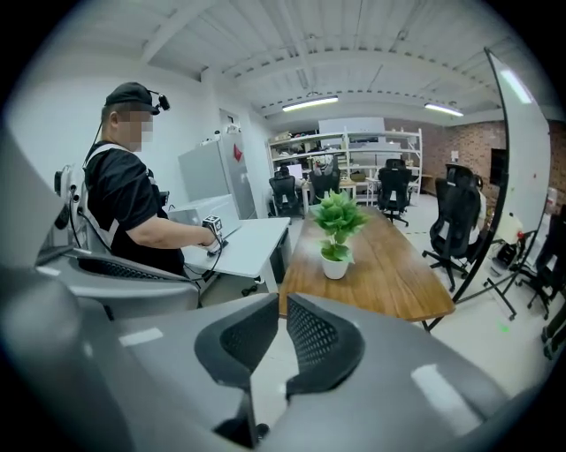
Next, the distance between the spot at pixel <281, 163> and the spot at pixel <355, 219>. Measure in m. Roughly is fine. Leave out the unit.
3.5
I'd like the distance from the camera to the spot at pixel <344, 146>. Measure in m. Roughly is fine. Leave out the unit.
2.8
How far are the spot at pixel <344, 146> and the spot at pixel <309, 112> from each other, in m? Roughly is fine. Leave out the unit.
1.3
